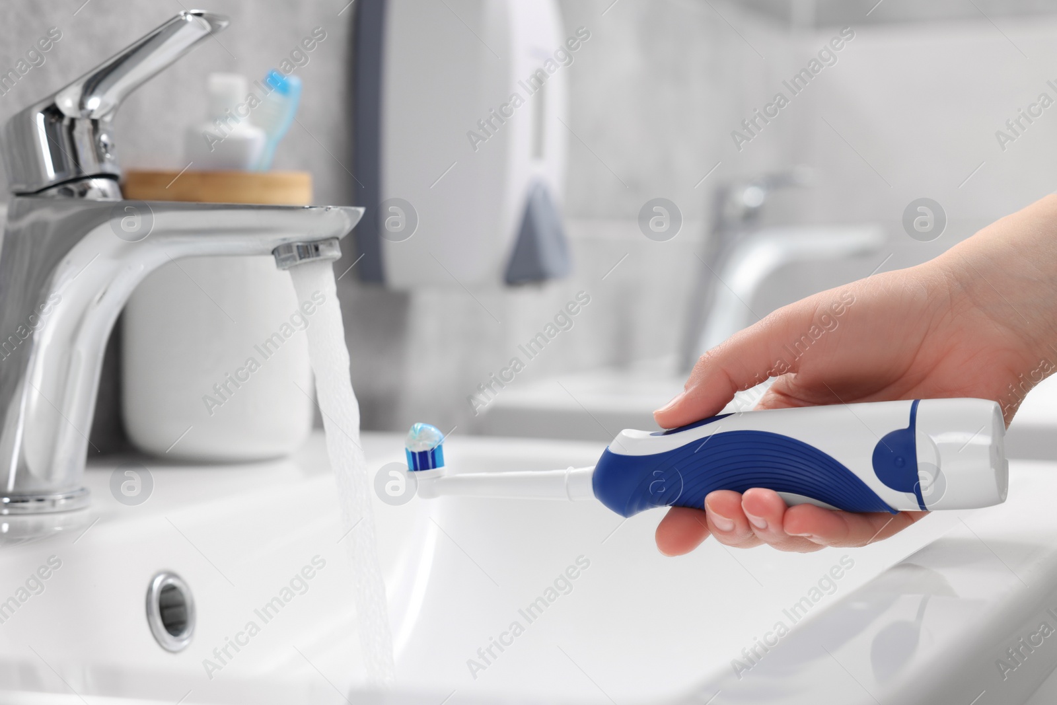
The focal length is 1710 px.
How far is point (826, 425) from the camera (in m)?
0.64
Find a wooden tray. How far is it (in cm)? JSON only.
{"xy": [221, 186], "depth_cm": 81.2}
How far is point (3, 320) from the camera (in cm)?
71.1
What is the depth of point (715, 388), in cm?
70.7
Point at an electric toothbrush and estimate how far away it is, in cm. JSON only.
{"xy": [769, 458], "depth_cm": 66.0}
